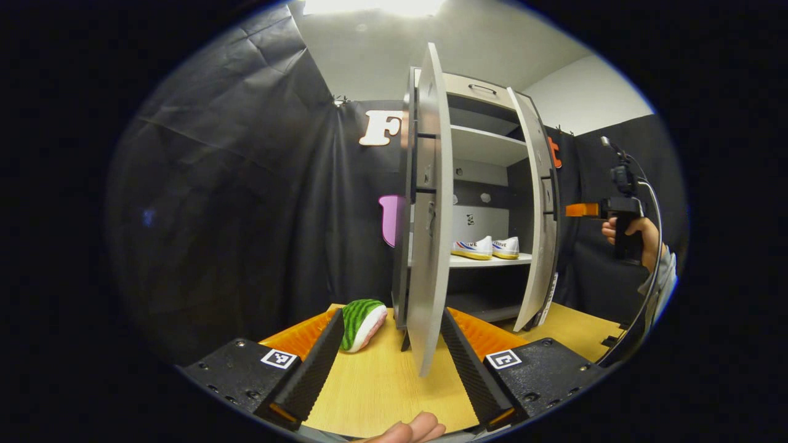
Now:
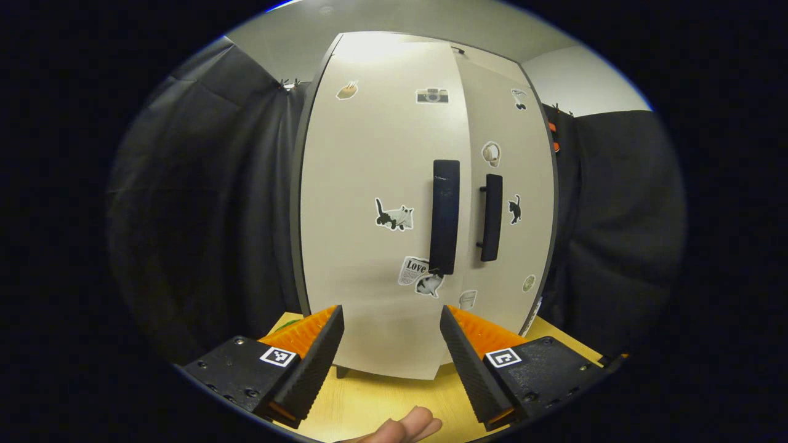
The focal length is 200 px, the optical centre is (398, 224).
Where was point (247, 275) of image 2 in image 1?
[301, 266]
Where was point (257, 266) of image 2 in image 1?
[309, 260]
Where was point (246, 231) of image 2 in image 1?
[305, 225]
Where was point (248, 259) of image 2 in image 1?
[303, 251]
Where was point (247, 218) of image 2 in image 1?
[307, 213]
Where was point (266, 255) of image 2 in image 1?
[318, 250]
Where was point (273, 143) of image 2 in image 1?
[329, 151]
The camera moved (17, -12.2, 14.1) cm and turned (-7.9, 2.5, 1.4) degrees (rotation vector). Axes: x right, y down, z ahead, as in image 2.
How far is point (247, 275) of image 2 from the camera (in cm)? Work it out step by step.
Match in image 1: (301, 266)
Lens distortion: too large to triangulate
Estimated depth ≈ 59.9 cm
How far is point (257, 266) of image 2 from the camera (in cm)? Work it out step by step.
Match in image 1: (309, 260)
Lens distortion: too large to triangulate
Estimated depth ≈ 65.8 cm
